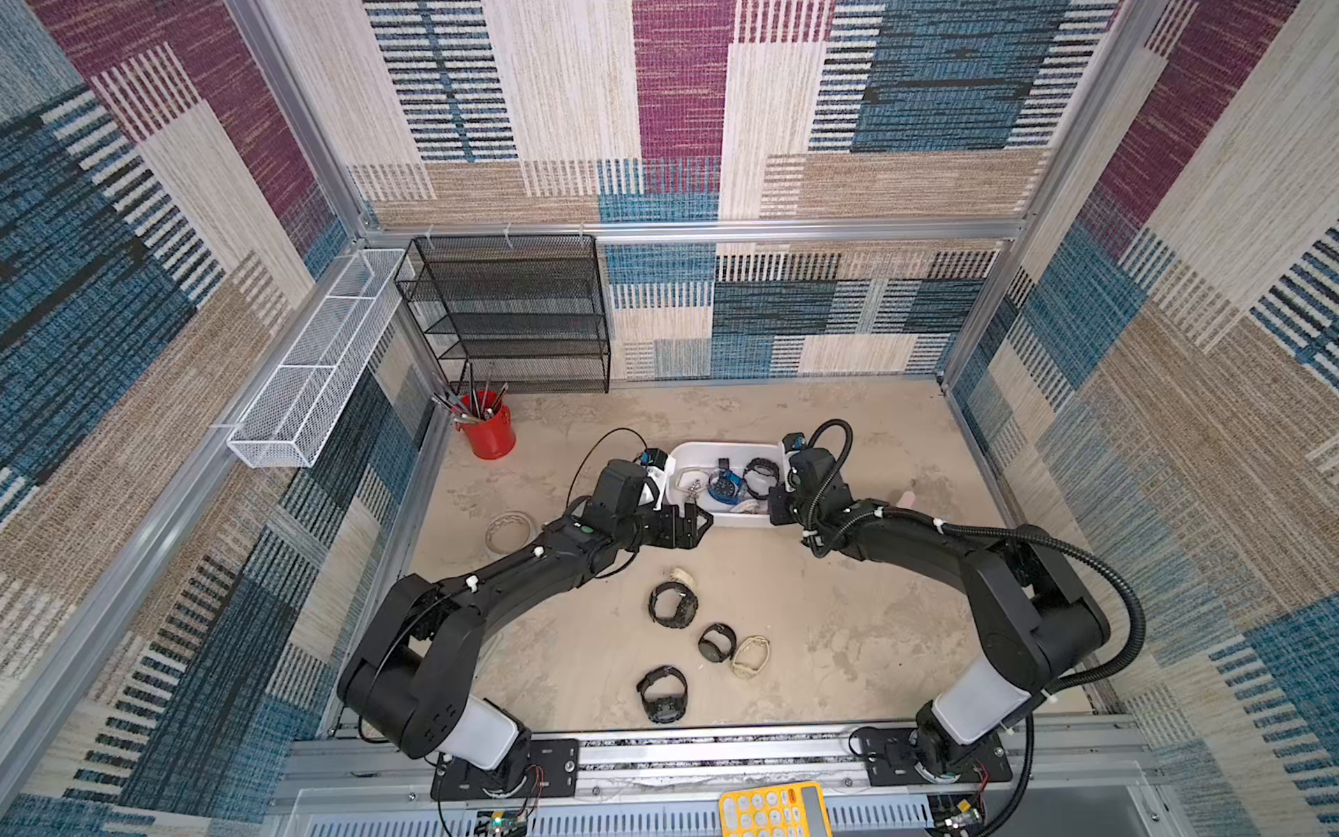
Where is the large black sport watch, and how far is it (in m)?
(686, 612), 0.856 m
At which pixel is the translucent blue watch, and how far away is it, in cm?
(729, 487), 103.7 cm
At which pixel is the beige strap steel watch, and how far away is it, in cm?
(681, 575), 88.6 cm
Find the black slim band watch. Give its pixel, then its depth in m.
(717, 642), 0.866 m
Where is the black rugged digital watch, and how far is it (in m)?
(759, 465), 1.024 m
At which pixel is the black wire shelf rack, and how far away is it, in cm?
(548, 326), 115.1 cm
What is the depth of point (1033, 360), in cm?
97.7
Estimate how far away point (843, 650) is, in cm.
85.4
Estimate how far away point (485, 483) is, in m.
1.065
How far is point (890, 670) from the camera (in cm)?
84.0
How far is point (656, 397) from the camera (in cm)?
121.7
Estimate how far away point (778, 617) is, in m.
0.891
